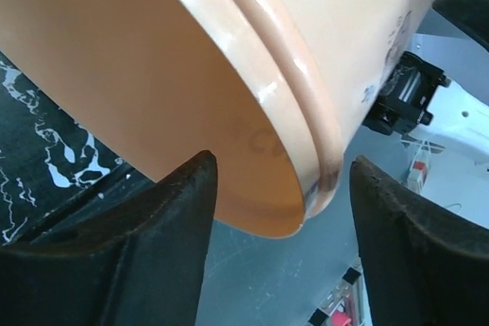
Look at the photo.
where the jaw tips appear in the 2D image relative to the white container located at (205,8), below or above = below
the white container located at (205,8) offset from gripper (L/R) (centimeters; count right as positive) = -1.5
